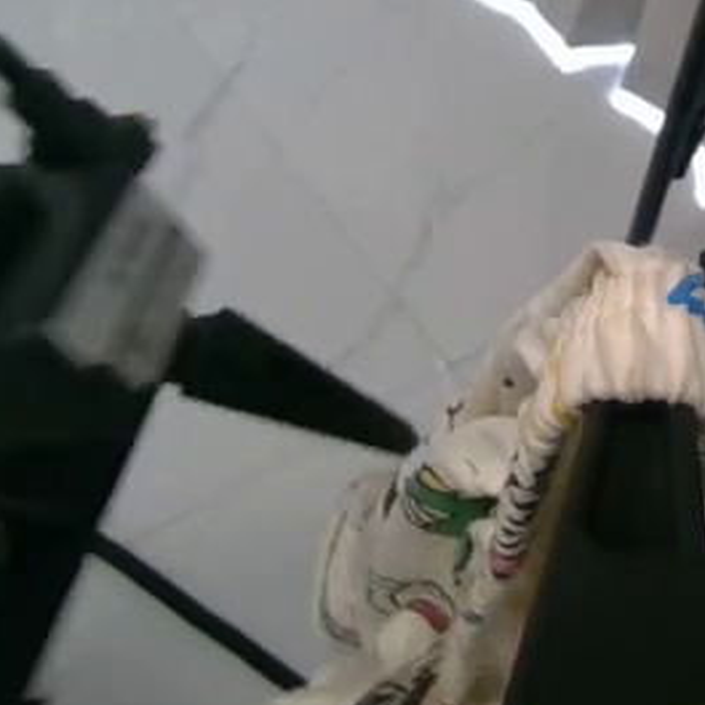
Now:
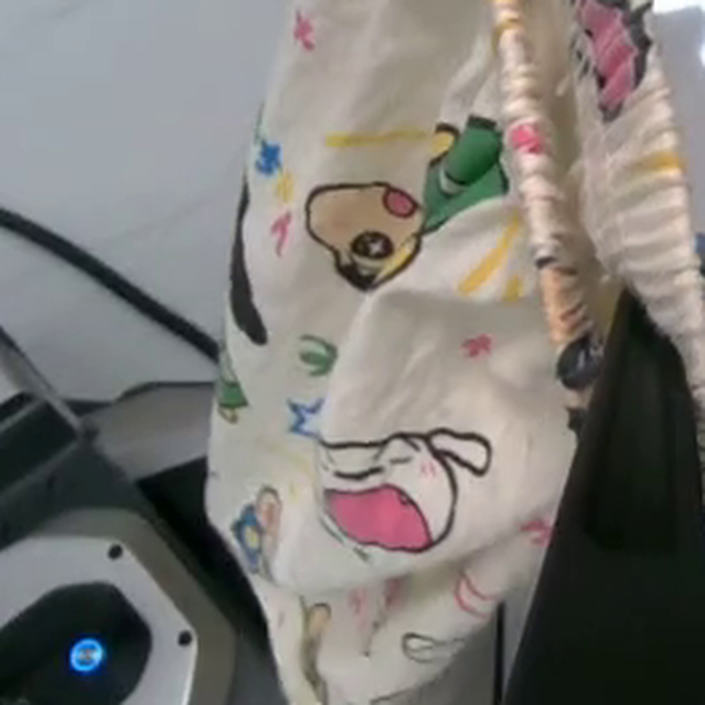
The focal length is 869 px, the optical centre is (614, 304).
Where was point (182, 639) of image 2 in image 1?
out of view
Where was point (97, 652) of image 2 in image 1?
out of view
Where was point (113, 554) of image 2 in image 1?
out of view
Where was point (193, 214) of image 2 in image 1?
[234, 487]
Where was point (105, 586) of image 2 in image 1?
out of view
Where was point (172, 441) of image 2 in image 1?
out of view
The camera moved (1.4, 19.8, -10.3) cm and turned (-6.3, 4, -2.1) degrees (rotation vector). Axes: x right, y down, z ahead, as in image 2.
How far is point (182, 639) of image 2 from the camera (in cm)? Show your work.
Same point in image 1: out of view, so can't triangulate
Estimated depth ≈ 44.3 cm
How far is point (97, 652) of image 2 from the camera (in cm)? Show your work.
Same point in image 1: out of view, so can't triangulate
Estimated depth ≈ 43.8 cm
